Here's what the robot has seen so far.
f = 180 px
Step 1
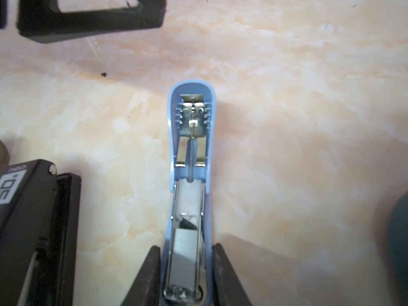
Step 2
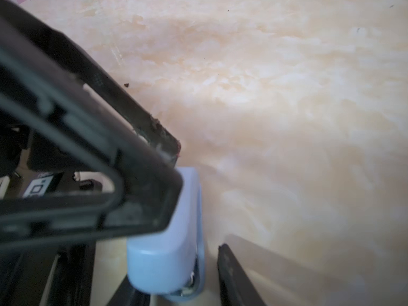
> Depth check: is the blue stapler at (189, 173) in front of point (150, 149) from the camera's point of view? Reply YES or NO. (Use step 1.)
YES
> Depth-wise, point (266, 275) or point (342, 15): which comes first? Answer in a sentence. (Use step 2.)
The closer one is point (266, 275).
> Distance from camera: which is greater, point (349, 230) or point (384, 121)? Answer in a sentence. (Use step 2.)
The farther one is point (384, 121).
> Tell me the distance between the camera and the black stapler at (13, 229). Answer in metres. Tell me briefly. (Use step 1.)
0.071 m or so.
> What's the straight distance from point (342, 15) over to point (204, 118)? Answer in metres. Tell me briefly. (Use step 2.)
Roughly 0.181 m in a straight line.
